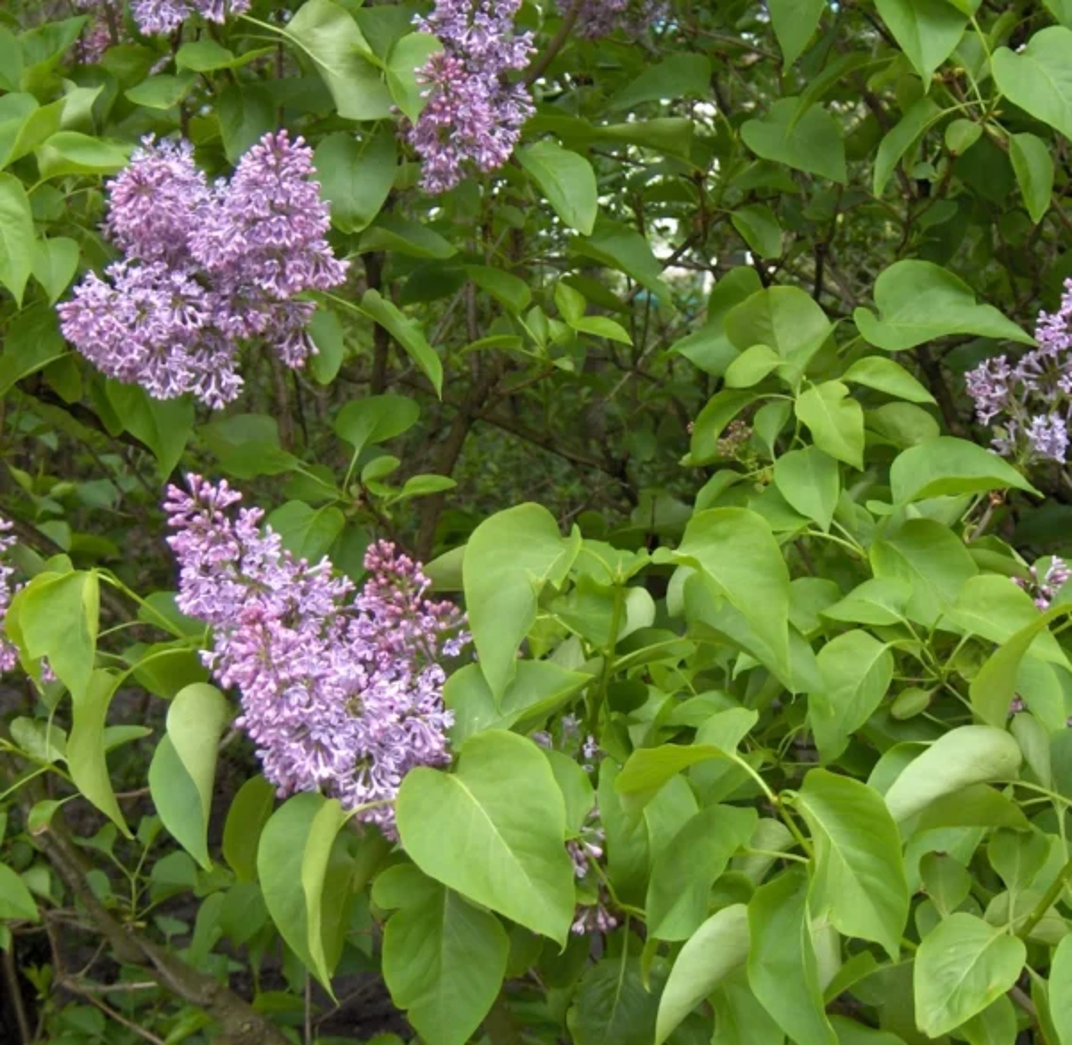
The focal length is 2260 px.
Operator: Say which is nearer to the lens: the spot at (x=309, y=588) or the spot at (x=899, y=433).
Robot: The spot at (x=309, y=588)
Operator: So how far away from us is the spot at (x=167, y=359) in this picture? Use m.
Robot: 1.097 m
Operator: Find the depth of the spot at (x=238, y=238). Use m.
Robot: 1.067 m
Operator: What's the depth to the glossy green leaf at (x=495, y=829)? Use m.
Robot: 0.865 m
Operator: Tell me the distance between the glossy green leaf at (x=495, y=829) and the spot at (x=167, y=359). Use m.
Robot: 0.345 m
Operator: Length of the straight line joining the spot at (x=309, y=588) and the spot at (x=899, y=433)? Use m.
Robot: 0.400 m
